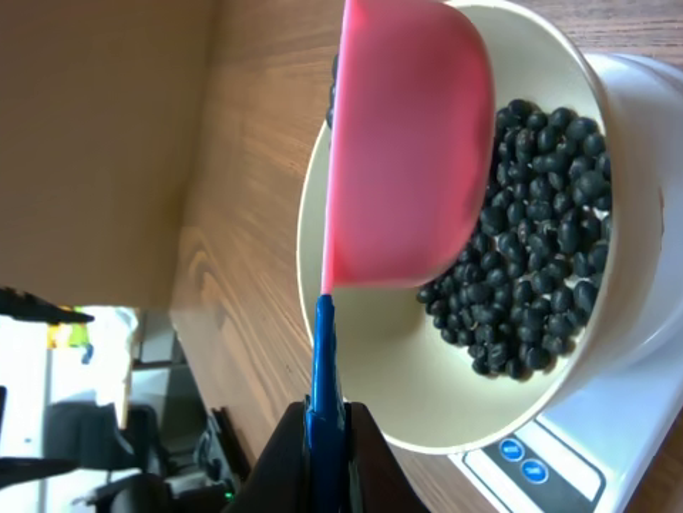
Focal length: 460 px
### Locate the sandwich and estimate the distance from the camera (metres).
Sandwich not found

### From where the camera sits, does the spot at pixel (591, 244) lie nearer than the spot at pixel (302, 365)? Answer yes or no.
Yes

